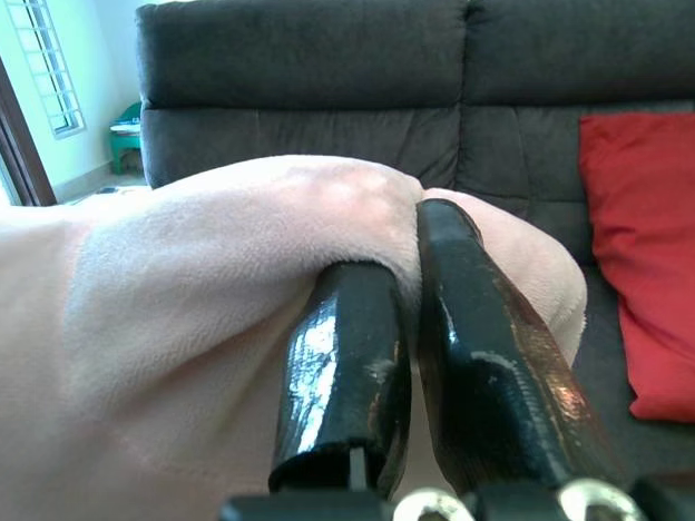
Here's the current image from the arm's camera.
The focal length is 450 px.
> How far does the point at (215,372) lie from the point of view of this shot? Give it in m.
0.083 metres
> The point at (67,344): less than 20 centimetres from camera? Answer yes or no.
yes
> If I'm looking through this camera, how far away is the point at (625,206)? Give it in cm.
78.5 centimetres
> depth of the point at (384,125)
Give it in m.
0.907 metres
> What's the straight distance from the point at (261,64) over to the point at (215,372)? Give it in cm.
90.2 centimetres
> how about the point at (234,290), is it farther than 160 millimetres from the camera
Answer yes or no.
no
